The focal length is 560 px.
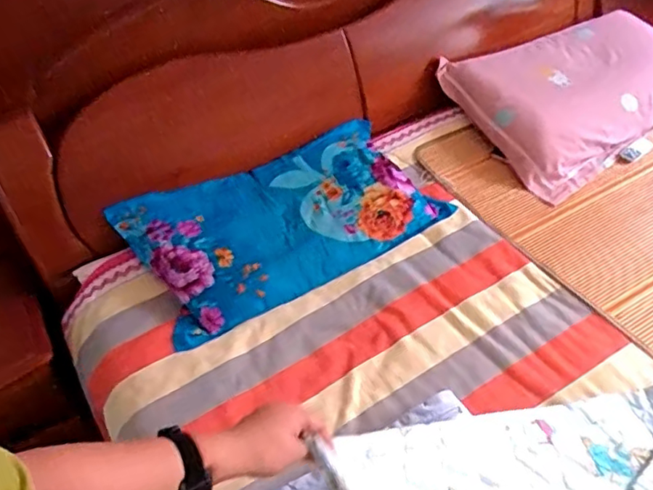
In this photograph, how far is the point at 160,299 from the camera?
3.898ft

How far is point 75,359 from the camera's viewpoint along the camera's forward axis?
1.17 m

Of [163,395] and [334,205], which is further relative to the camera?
[334,205]

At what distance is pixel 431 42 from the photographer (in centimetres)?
172.0

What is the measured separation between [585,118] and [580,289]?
1.753 ft

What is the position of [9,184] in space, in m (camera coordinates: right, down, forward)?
(-0.716, -0.136, 1.186)

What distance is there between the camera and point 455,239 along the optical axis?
1.30m

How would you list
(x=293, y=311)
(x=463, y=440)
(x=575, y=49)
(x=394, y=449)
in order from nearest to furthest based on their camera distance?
(x=394, y=449) < (x=463, y=440) < (x=293, y=311) < (x=575, y=49)

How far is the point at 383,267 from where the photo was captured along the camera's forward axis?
1.28 metres

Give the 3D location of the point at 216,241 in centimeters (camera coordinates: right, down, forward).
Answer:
(-24.8, -0.8, 122.8)

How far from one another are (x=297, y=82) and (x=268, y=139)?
0.19m

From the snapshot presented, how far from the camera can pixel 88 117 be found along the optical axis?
1.31 meters

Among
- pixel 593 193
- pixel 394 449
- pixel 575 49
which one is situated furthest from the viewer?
pixel 575 49

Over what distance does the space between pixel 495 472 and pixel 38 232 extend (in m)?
1.05

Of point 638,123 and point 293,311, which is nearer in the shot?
point 293,311

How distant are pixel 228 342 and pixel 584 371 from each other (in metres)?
0.68

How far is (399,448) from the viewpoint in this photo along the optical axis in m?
0.75

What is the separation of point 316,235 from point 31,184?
2.142 feet

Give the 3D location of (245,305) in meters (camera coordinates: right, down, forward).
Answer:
(-0.176, 0.129, 1.178)

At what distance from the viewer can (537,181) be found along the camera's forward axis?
1.41 meters

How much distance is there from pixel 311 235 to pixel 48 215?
0.61 metres

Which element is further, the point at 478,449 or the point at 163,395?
the point at 163,395

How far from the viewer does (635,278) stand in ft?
4.04
